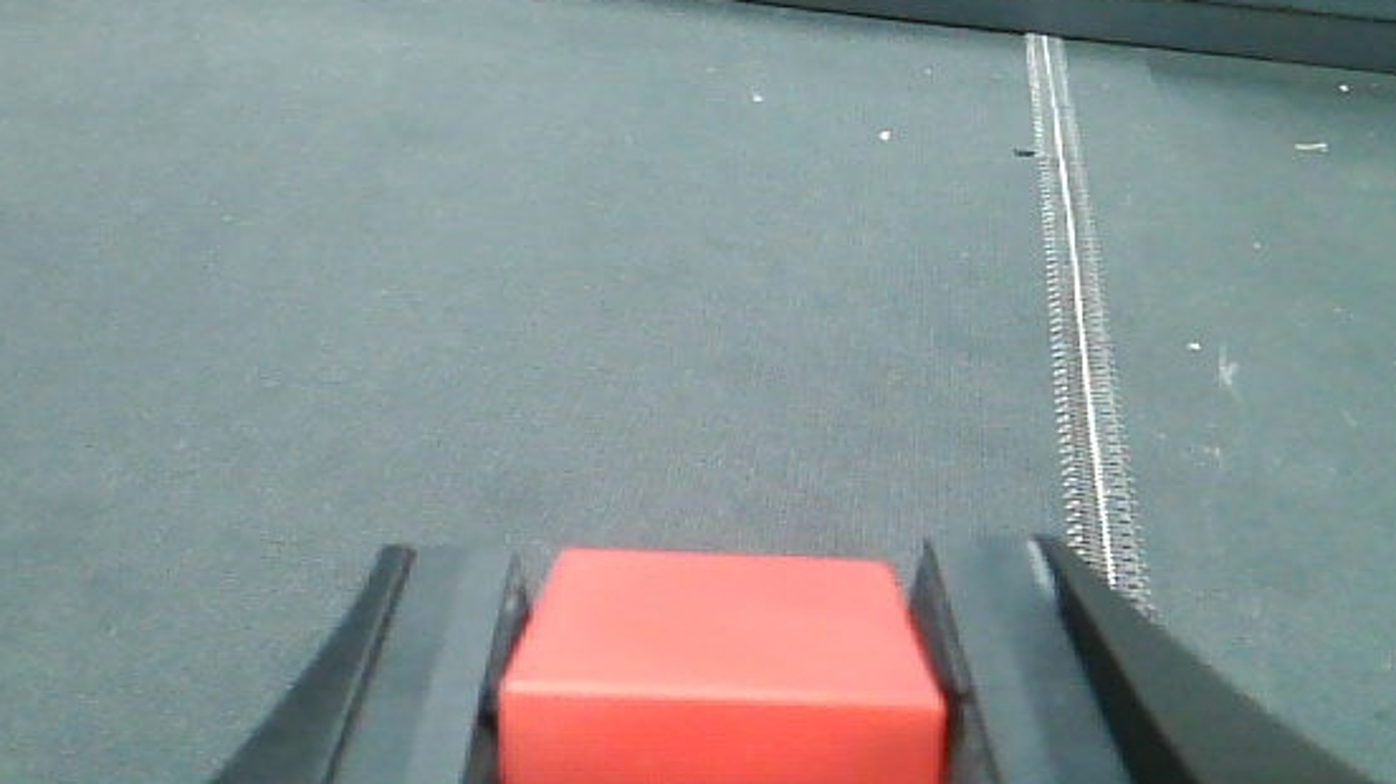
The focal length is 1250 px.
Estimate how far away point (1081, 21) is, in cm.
91.8
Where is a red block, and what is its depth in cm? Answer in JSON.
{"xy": [724, 724], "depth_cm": 8.9}
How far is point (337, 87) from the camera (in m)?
0.806
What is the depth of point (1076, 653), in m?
0.092
